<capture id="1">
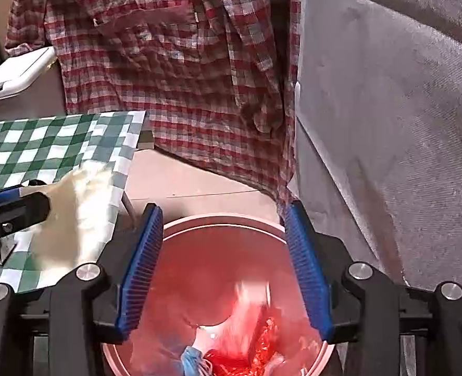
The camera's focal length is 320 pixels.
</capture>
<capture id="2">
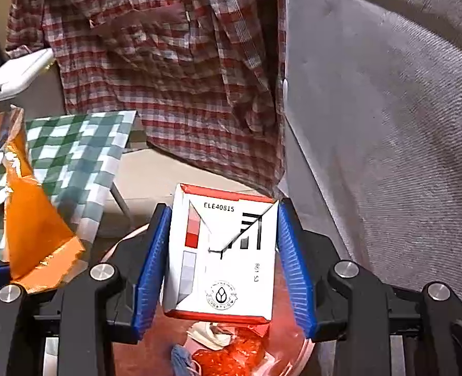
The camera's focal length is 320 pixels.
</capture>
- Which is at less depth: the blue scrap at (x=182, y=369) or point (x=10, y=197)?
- Closer: point (x=10, y=197)
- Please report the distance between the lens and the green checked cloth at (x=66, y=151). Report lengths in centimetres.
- Depth: 45.4cm.
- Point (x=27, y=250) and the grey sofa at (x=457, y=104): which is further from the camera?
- I think point (x=27, y=250).
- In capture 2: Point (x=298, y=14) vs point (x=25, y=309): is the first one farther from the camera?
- Yep.
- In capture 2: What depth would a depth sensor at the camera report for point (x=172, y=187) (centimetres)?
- Around 82.9cm.
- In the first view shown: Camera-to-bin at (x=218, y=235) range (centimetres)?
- 41.1cm from the camera.
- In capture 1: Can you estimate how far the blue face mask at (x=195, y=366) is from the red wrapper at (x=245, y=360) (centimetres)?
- That's roughly 7.9cm.
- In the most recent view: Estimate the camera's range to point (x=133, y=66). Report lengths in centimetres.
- Estimated at 78.0cm.
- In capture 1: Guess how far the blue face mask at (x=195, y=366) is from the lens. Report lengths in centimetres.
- It's roughly 45.6cm from the lens.
